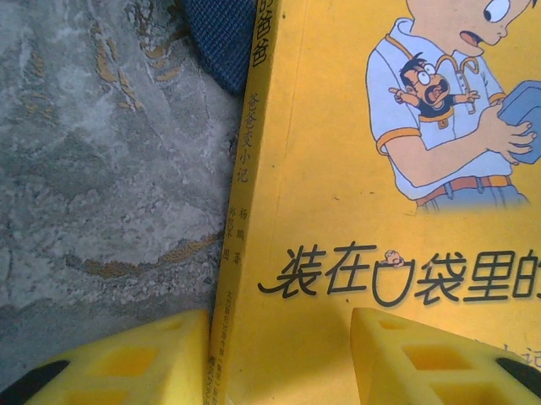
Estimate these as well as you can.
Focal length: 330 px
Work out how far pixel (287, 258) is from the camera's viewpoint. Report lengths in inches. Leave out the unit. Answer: 3.5
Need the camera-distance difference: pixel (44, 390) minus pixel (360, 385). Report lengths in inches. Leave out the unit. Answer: -1.1
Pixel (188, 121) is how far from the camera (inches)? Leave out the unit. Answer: 3.6
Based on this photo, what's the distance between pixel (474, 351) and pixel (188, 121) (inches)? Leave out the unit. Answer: 3.4
